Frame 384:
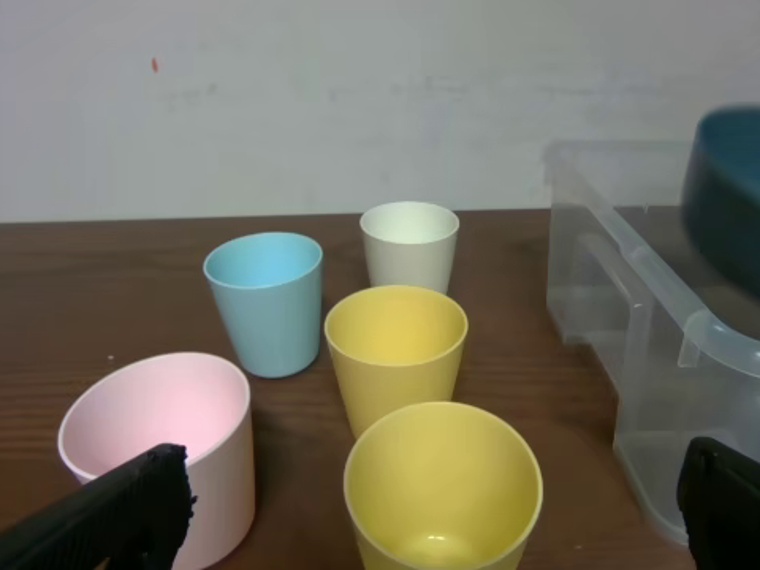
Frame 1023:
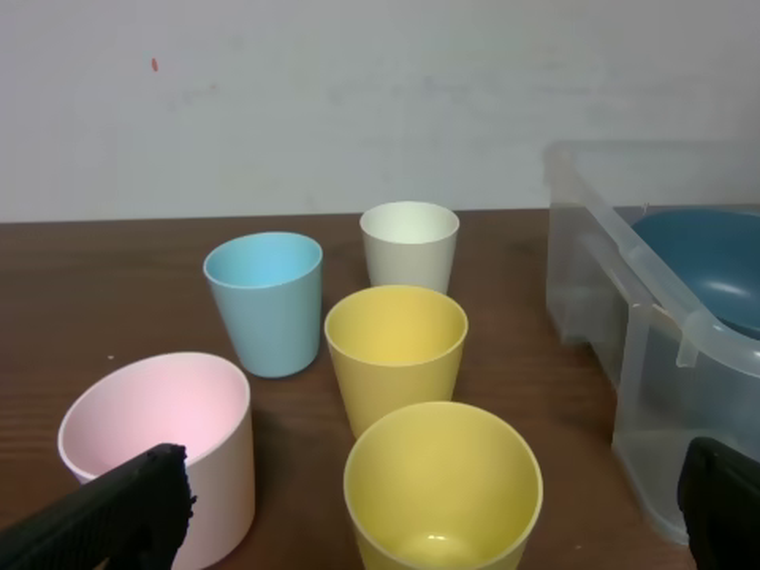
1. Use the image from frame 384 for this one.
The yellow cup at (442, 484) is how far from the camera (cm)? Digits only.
24.0
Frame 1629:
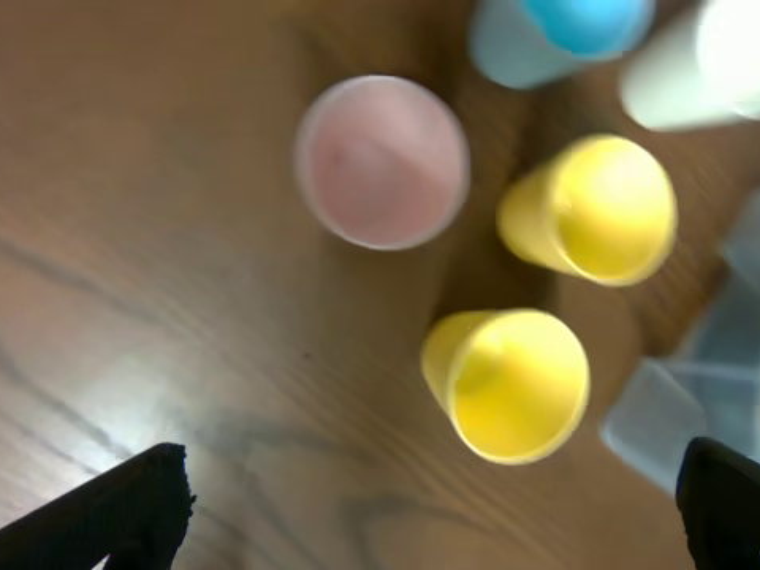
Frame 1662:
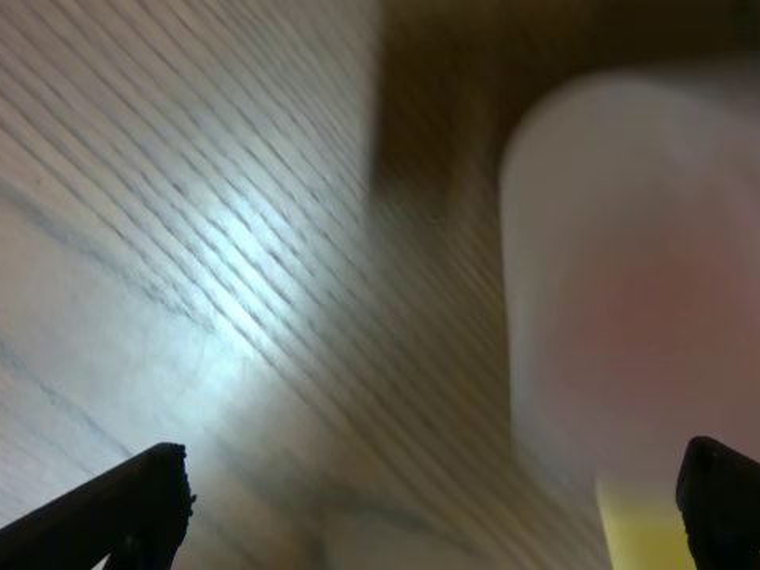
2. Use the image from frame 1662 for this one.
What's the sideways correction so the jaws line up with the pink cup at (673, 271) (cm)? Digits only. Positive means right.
8.3
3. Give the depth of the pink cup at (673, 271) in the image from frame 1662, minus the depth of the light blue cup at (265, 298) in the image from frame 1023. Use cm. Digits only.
-14.2
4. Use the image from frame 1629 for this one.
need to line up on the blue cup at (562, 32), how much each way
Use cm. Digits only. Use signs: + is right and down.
6.9, -7.3
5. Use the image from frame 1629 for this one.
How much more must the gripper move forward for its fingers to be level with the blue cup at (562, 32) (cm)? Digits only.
21.1
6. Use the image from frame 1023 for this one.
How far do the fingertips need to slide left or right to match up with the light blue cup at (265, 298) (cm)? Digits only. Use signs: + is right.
-9.6
